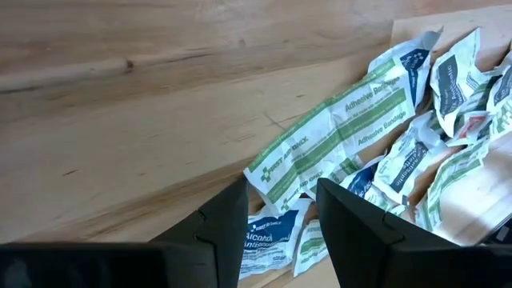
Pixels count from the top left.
**Relative to the gripper's current aim, how far over and up or down is the white printed packet at (x=289, y=159) in meters? Count left and down as positive.**
[-0.003, -0.012]

**Compute the distance along the gripper's forward axis from the finger tips to the white printed packet at (x=289, y=159). Give it in meters.**
0.005

